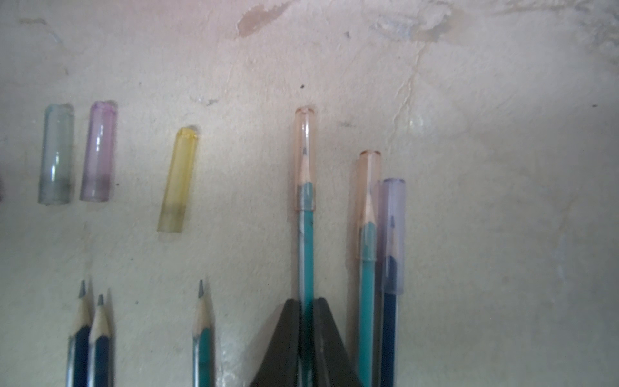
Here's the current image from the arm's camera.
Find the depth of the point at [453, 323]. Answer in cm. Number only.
9.9

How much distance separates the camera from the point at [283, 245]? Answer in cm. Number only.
10.5

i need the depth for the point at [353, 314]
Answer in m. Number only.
0.100

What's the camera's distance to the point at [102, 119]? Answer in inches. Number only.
4.5

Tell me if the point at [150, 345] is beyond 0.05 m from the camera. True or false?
true

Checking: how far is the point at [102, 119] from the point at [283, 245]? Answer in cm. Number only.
11.3

